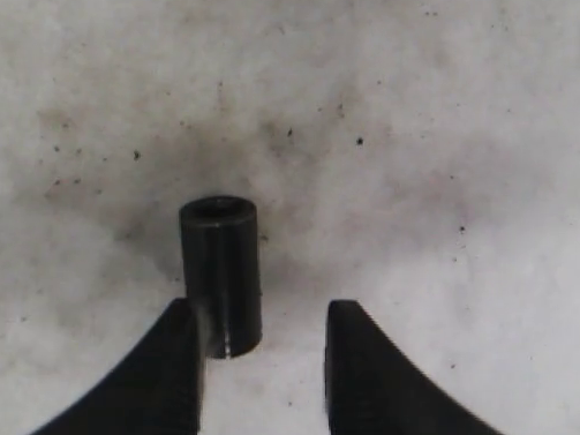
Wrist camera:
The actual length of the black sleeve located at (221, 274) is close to 4 centimetres.
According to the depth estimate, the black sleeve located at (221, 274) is 13 centimetres from the camera.
